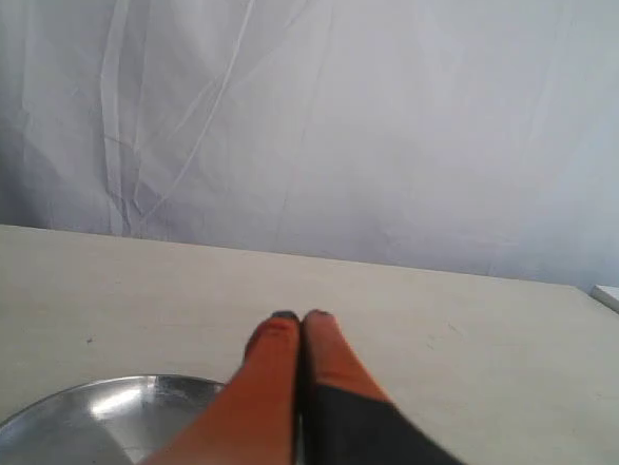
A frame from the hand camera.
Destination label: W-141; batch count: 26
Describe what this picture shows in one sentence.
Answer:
A shiny metal dish sits on a pale tabletop in front of a whitish sheet, with blurry orange-red and dark gripper fingers in the foreground.
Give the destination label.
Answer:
W-141
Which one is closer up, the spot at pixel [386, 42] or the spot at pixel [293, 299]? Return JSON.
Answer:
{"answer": "spot at pixel [293, 299]"}
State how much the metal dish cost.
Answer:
Can't tell from the photo.
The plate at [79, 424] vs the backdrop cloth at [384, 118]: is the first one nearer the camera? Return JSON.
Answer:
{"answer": true}
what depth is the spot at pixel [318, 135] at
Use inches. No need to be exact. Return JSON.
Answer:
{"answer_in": 27}
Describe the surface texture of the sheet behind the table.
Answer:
Wrinkled and creased.
